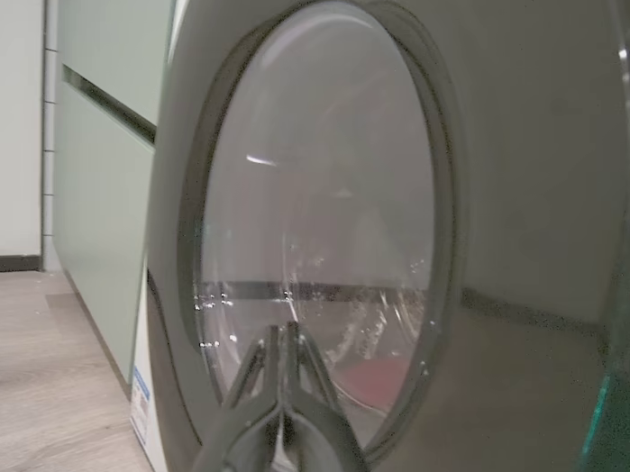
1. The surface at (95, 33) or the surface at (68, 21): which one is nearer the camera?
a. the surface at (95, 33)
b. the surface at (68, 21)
a.
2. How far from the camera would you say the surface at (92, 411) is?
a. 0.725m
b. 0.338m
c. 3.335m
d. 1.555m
a.
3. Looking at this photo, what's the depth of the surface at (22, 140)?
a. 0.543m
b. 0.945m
b.
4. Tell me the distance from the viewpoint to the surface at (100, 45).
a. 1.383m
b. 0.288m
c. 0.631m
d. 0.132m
c.
